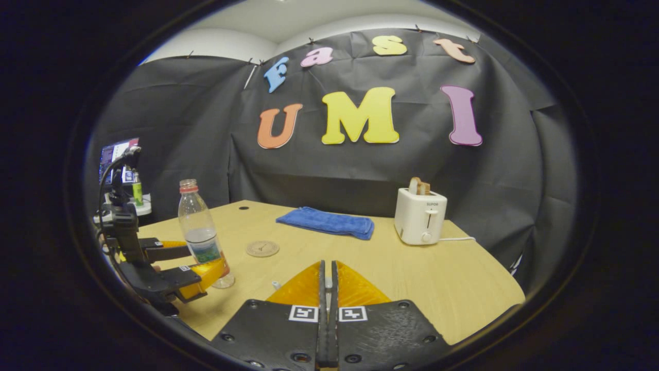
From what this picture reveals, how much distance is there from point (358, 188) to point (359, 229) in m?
0.238

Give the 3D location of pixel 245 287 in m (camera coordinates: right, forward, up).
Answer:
(-0.160, 0.223, -0.205)

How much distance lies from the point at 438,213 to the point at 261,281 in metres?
0.465

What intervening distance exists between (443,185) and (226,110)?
1.539 metres

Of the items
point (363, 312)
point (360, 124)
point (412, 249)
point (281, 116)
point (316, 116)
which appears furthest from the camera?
point (281, 116)

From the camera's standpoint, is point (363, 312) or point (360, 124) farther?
point (360, 124)

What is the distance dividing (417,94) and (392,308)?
30.74 inches

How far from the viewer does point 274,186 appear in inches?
34.51

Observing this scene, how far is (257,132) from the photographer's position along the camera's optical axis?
37.42 inches

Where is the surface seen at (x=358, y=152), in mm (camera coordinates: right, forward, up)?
(116, 678, 183)

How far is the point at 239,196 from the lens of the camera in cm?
103.0

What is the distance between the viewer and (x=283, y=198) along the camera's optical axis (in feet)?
2.824

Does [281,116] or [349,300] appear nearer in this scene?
[349,300]

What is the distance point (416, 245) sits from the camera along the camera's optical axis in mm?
412

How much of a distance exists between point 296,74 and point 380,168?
0.909m

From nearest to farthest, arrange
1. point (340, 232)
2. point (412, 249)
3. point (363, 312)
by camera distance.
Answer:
point (363, 312)
point (412, 249)
point (340, 232)

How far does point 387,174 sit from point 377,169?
0.046 meters

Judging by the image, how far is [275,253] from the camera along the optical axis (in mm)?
367

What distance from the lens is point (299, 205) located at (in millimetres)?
826

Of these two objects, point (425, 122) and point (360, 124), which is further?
point (360, 124)

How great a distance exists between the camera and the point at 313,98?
77.2cm

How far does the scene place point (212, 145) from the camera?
3.079 ft

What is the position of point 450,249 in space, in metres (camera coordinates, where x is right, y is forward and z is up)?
(0.348, 0.358, -0.196)
